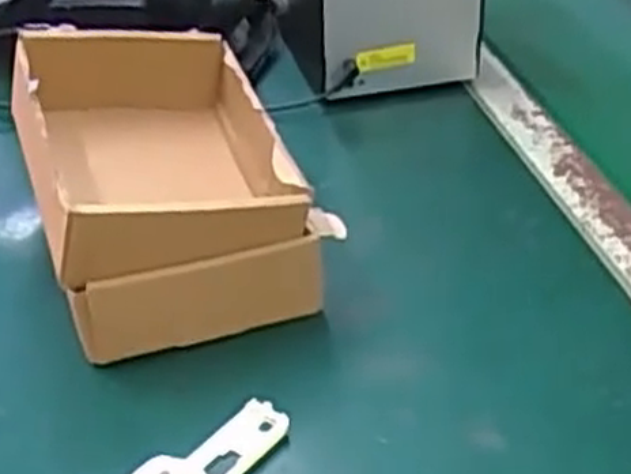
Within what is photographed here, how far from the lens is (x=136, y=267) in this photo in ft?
1.718

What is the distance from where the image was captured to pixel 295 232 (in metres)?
0.553

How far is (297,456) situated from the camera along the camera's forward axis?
501 millimetres

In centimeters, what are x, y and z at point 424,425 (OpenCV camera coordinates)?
(5.4, 9.3, 51.2)

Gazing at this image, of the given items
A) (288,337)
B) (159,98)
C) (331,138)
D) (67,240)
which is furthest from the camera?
(331,138)

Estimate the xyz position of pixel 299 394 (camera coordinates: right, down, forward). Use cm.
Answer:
(-0.8, 8.0, 52.9)

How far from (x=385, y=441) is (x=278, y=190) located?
140 millimetres

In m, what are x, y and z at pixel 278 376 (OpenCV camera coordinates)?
(-0.019, 0.072, 0.534)

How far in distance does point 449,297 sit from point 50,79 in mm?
270

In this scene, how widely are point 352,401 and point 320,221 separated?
100 millimetres

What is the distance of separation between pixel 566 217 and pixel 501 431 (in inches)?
7.78

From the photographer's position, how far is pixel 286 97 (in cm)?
80.6

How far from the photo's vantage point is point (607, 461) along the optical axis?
0.482m

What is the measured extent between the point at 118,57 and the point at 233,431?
0.253 metres

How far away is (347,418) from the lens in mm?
521

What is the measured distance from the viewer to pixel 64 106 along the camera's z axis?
644 mm

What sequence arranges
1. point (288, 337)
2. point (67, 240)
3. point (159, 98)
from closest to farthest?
1. point (67, 240)
2. point (288, 337)
3. point (159, 98)

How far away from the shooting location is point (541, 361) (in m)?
0.547

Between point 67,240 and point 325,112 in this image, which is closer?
point 67,240

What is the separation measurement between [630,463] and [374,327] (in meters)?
0.157

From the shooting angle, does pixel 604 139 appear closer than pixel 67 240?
No

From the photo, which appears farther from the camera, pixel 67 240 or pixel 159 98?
pixel 159 98

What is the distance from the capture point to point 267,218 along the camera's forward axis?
537 mm
